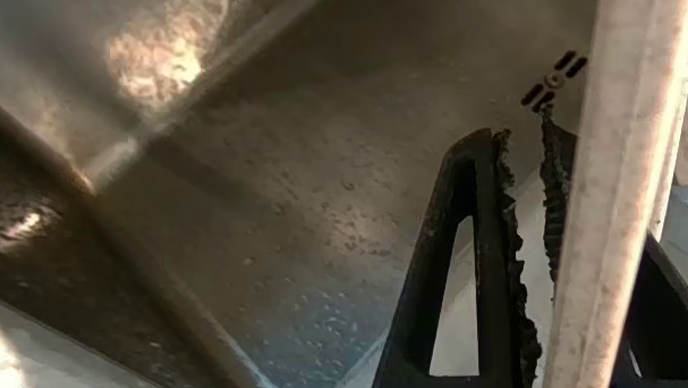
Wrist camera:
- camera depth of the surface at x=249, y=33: 47.0 centimeters
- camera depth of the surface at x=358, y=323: 38.9 centimeters
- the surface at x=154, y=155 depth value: 46.1 centimeters
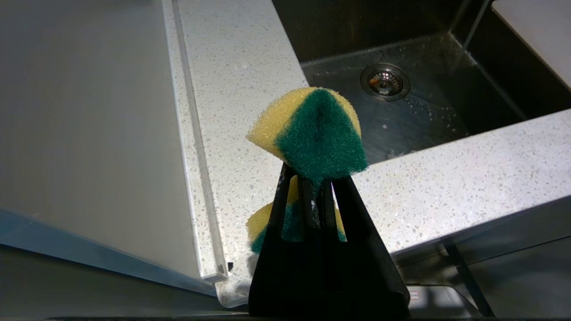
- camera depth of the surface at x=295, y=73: 42.1 centimeters
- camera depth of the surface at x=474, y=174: 32.6 centimeters
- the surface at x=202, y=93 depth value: 40.0 centimeters
